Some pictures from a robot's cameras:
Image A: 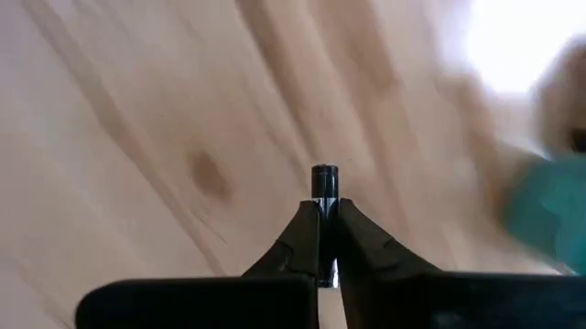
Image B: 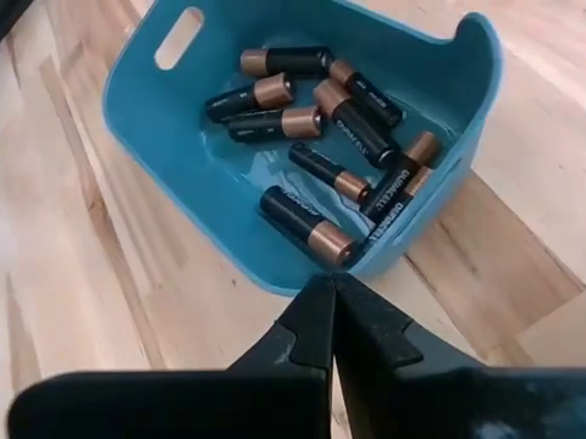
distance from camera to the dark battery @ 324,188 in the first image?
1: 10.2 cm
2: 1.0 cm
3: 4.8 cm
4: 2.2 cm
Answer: 1
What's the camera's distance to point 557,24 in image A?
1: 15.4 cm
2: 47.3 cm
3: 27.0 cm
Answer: 3
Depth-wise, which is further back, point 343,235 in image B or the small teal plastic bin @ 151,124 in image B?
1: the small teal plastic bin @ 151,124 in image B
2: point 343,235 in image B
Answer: 1
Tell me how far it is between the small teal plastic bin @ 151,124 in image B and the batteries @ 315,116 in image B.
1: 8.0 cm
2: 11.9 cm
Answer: 1
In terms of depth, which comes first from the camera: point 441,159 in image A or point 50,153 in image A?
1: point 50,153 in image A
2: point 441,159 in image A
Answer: 1
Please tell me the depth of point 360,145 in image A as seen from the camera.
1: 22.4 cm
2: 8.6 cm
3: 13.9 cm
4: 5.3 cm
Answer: 1
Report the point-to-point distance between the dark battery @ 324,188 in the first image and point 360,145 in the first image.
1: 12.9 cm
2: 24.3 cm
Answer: 1
